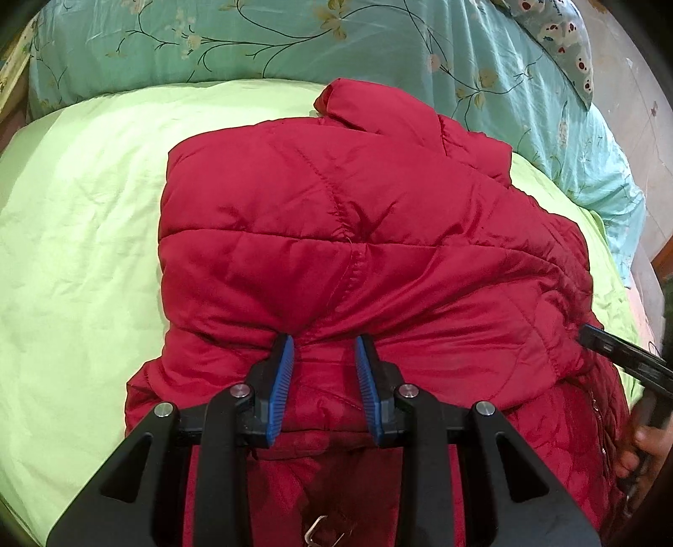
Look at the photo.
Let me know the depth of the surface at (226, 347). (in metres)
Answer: 0.107 m
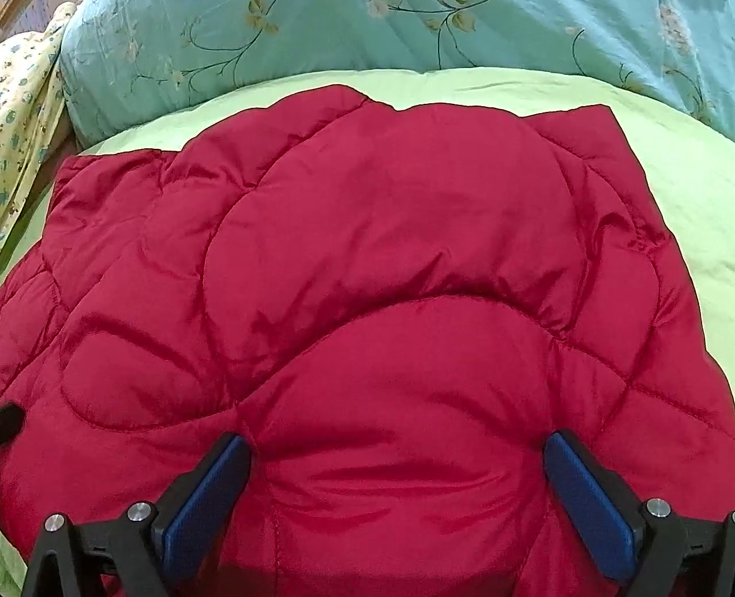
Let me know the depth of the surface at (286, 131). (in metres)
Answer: 0.166 m
